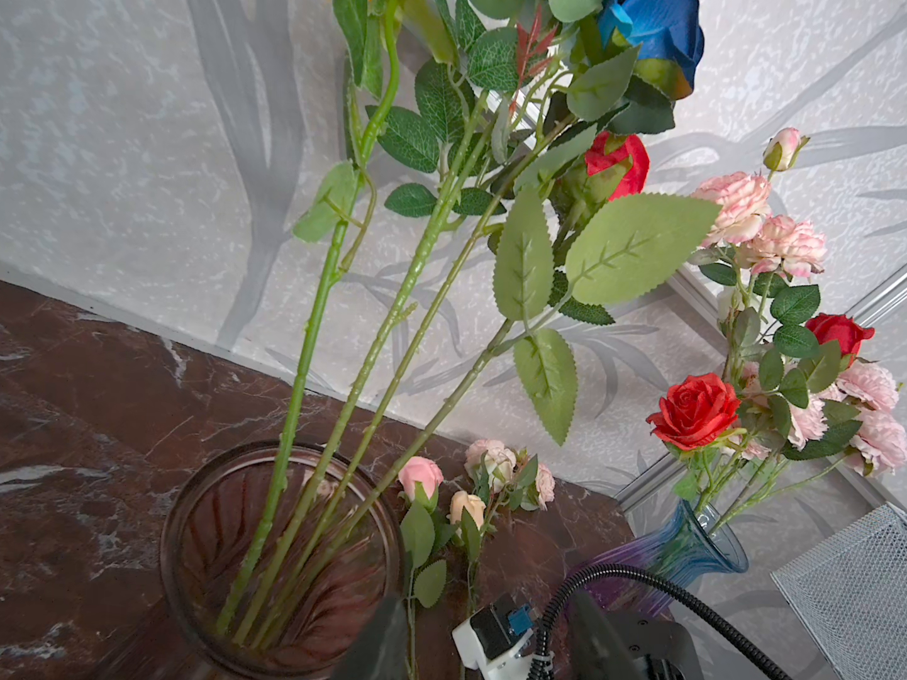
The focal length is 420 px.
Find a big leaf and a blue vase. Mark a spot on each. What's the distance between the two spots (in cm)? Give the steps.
Big leaf: at (645, 231), depth ≈ 19.4 cm
Blue vase: at (674, 551), depth ≈ 50.1 cm
Gap in the image plane ≈ 29.7 cm
Depth gap = 50.1 - 19.4 = 30.7 cm
Distance = sqrt(gap in the image plane^2 + depth gap^2) = sqrt(29.7^2 + 30.7^2) = 42.7 cm
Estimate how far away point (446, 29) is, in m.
0.204
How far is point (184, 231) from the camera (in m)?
0.430
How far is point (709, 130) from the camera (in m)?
0.489
